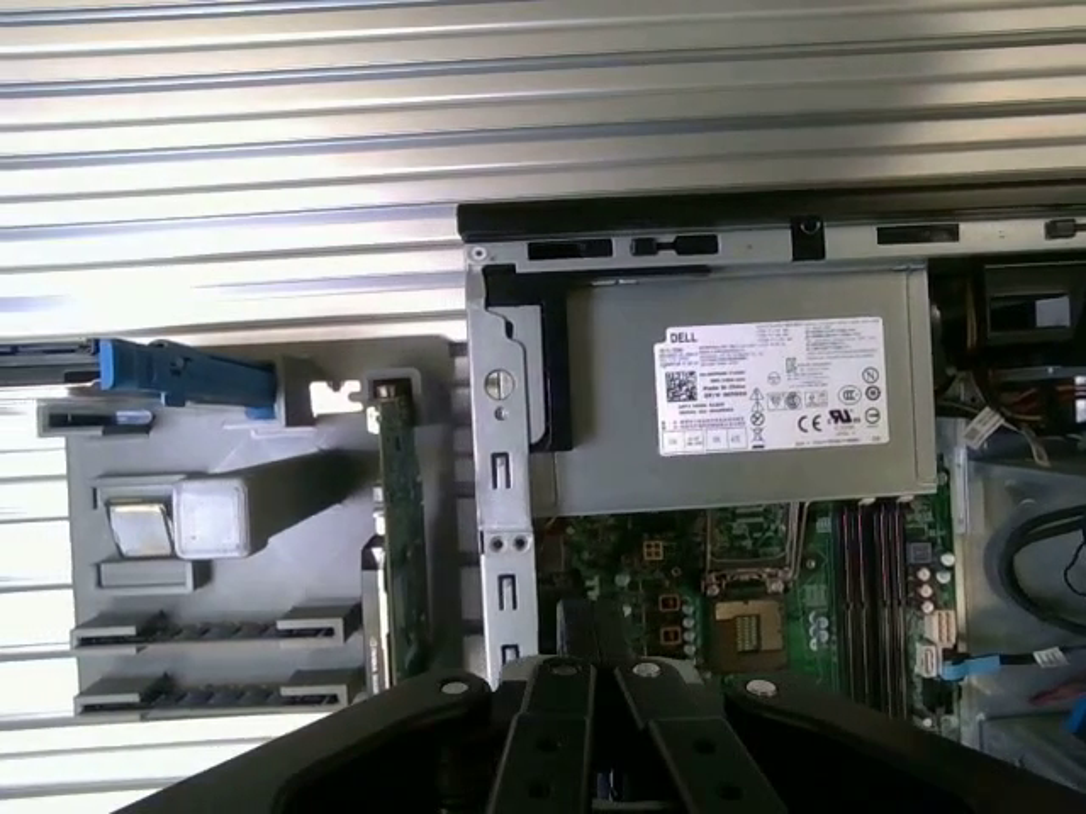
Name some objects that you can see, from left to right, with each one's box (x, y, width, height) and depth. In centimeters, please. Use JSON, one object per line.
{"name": "blue plastic part", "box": [97, 339, 181, 80], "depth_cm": 25.1}
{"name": "green circuit board", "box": [377, 383, 54, 299], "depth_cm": 31.9}
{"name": "green motherboard", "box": [536, 478, 421, 258], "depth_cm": 36.4}
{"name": "green circuit board", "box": [536, 505, 301, 182], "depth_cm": 36.5}
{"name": "green circuit board", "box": [904, 468, 56, 271], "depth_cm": 36.9}
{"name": "blue plastic part", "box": [940, 655, 61, 27], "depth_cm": 35.3}

